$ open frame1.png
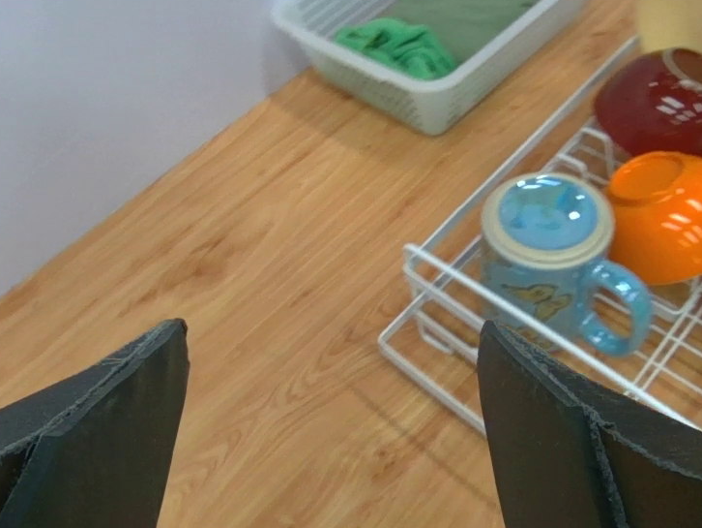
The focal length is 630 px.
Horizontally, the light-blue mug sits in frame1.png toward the right.
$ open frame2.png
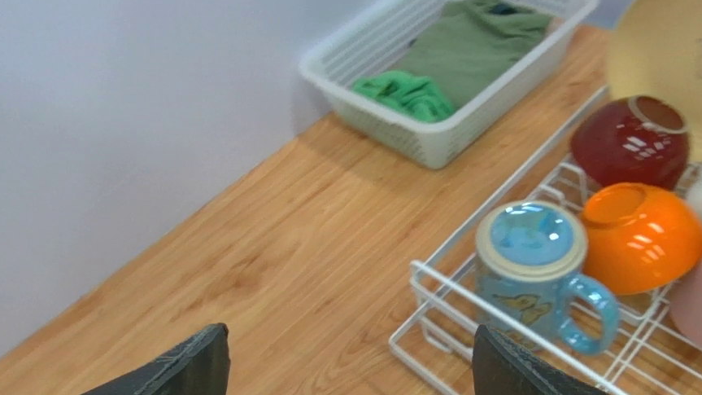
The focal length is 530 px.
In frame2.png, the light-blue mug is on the right.
